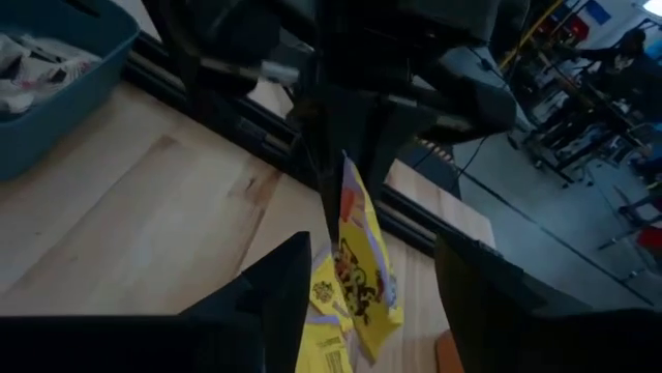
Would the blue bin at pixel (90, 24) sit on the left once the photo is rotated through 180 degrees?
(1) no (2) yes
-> 1
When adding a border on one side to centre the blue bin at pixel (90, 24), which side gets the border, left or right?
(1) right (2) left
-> 2
